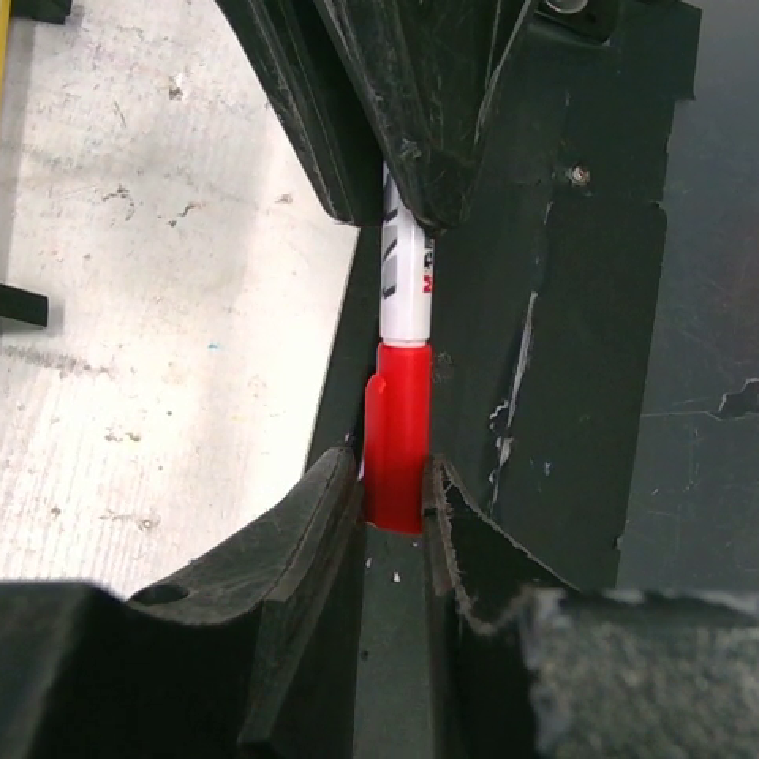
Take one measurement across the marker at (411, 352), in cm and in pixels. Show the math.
Physical span ≈ 1.0 cm
Endpoints: (378, 351), (431, 354)
Span in pixels = √((431 - 378)² + (354 - 351)²) = 53 px
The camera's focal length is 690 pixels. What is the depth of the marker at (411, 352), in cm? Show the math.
Depth = focal length · physical span / span in pixels = 690 · 1.0 / 53 = 13.0 cm
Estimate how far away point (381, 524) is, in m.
0.142
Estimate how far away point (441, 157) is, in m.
0.114
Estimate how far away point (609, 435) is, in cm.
34.5
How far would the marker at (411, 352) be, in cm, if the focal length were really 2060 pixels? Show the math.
Depth = focal length · physical span / span in pixels = 2060 · 1.0 / 53 = 38.9 cm
